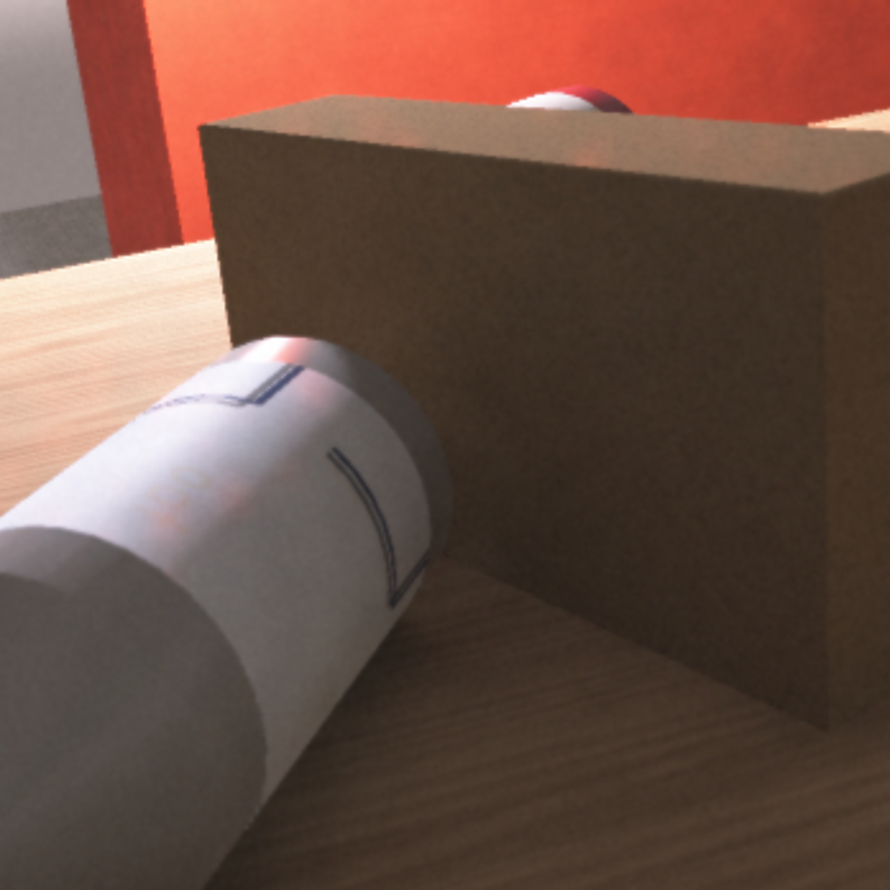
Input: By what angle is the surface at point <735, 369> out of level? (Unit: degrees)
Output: 90
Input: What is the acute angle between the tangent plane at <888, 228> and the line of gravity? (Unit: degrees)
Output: 0
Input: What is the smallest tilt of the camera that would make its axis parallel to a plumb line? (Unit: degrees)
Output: 70
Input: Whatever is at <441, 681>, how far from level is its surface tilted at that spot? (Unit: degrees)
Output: 0
